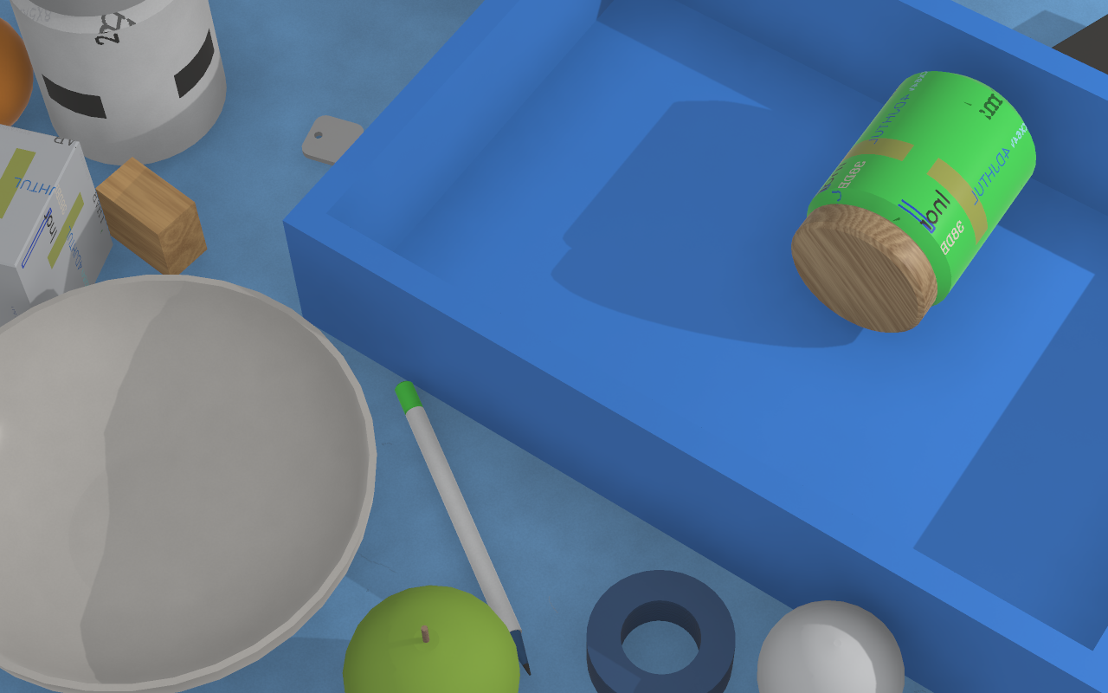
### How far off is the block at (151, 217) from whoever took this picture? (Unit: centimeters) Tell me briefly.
Maybe 94.4 cm.

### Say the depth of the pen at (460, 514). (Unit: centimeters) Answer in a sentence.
That's 89.3 cm.

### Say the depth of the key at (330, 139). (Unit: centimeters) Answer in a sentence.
It's 100.7 cm away.

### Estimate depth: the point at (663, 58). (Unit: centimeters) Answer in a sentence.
Its depth is about 103.0 cm.

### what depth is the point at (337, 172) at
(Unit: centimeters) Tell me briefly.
Around 90.7 cm.

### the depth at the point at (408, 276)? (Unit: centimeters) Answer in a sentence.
It's about 87.7 cm away.

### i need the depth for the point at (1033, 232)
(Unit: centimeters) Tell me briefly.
Estimated at 97.2 cm.

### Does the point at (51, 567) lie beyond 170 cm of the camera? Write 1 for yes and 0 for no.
0

